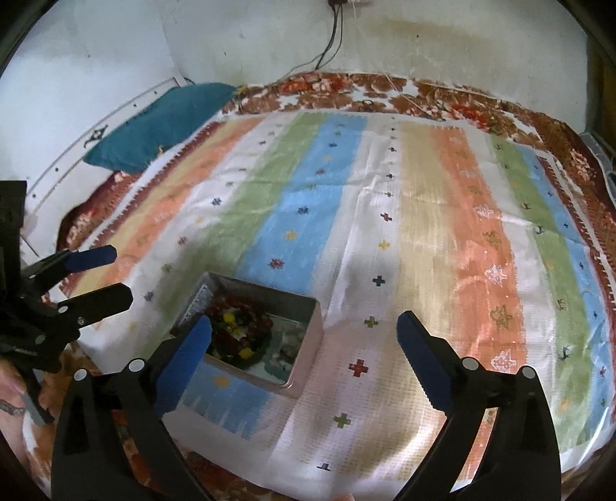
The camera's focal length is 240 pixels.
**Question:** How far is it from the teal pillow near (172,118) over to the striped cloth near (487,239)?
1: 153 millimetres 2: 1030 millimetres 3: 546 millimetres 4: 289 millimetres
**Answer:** 2

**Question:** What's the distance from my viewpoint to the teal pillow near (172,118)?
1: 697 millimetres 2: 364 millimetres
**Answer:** 1

